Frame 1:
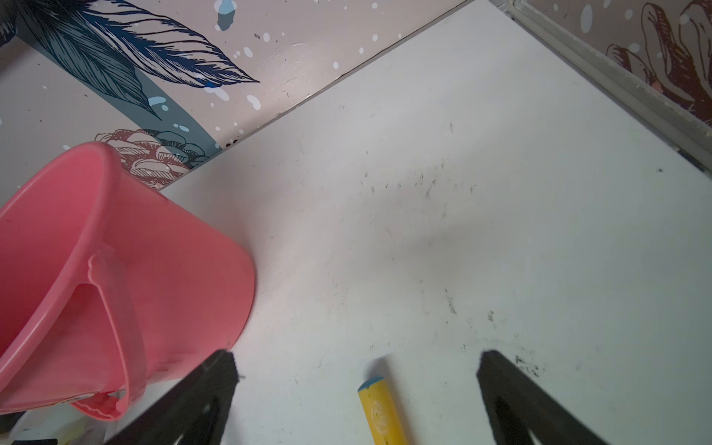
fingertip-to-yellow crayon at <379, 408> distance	13.8 cm
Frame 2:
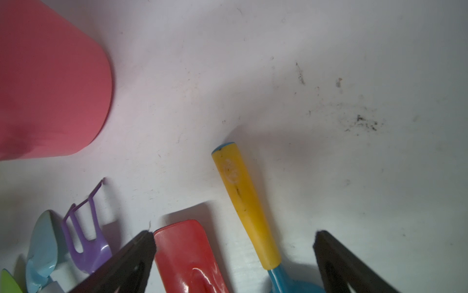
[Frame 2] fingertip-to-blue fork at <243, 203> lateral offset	0.6 cm to the right
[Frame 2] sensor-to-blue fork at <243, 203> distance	13.8 cm
